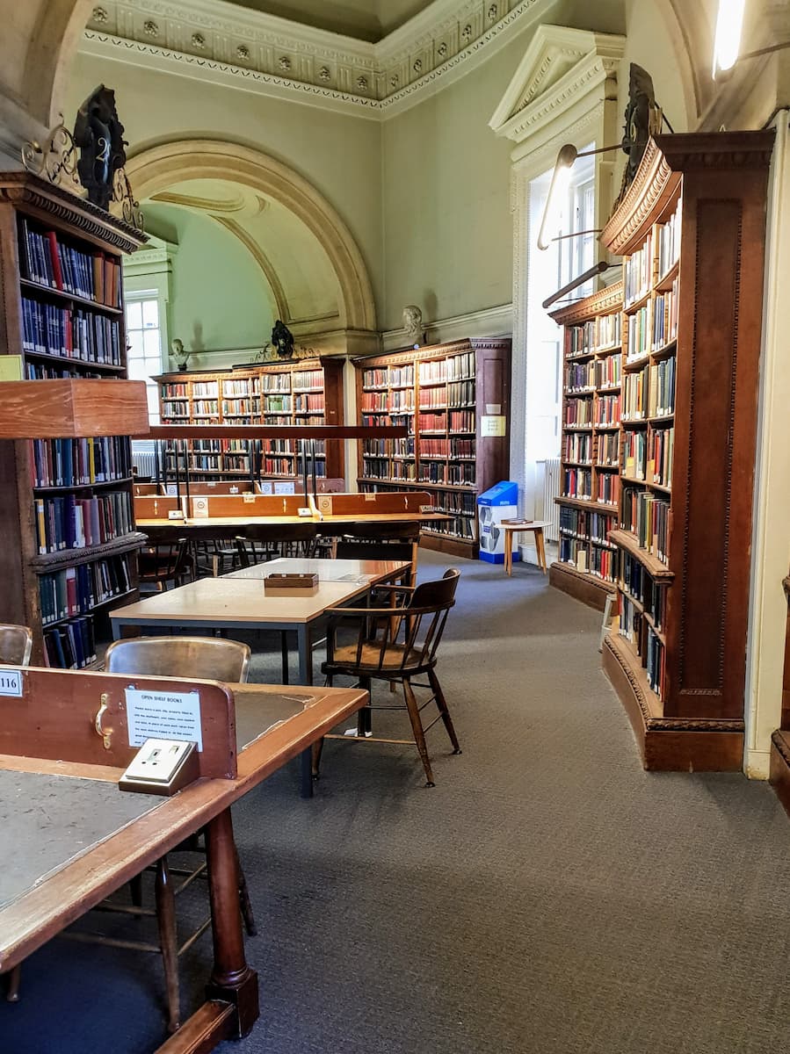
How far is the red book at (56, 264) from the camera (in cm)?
410.0
